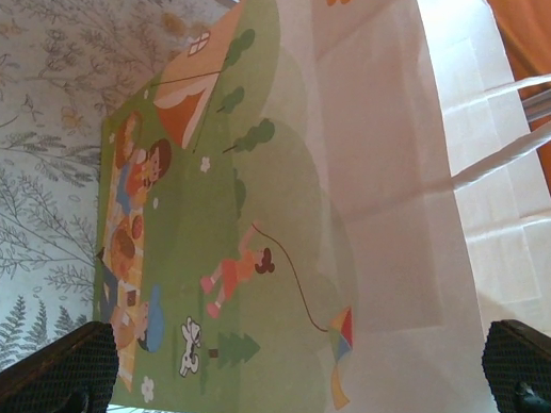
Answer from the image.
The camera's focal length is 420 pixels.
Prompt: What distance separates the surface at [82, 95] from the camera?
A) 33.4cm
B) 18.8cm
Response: A

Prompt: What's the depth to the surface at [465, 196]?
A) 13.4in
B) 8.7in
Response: B

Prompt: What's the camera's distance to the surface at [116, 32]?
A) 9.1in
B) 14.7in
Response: B

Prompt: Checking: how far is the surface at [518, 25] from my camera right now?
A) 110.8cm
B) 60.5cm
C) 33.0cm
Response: B

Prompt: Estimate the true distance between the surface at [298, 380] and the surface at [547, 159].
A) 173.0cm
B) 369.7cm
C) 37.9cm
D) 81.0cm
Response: D

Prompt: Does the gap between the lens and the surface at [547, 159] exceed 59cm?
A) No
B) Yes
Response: B

